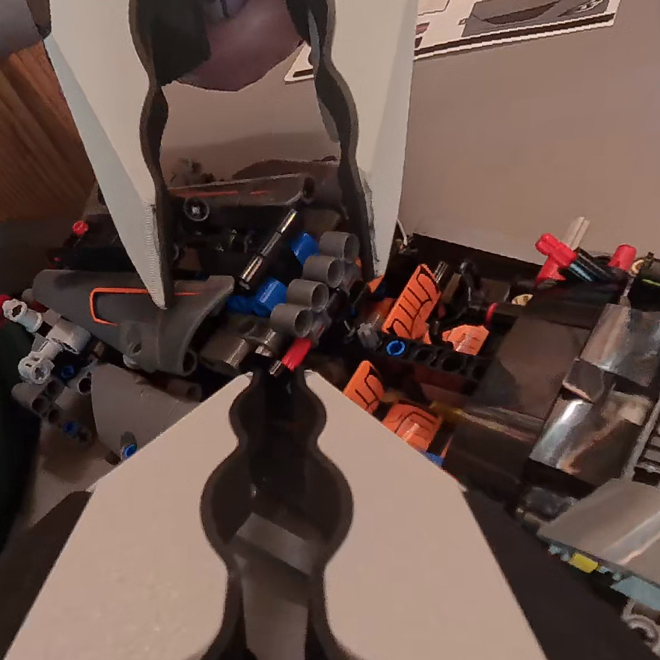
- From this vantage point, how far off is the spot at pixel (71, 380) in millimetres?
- 194 millimetres
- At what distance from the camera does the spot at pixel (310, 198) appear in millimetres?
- 166 millimetres
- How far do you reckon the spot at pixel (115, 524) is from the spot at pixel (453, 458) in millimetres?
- 75 millimetres
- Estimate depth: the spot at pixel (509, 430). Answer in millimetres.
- 127 millimetres
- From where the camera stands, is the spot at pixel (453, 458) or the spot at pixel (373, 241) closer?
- the spot at pixel (453, 458)
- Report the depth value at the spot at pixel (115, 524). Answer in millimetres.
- 81 millimetres
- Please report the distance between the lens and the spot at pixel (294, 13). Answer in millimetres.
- 188 millimetres
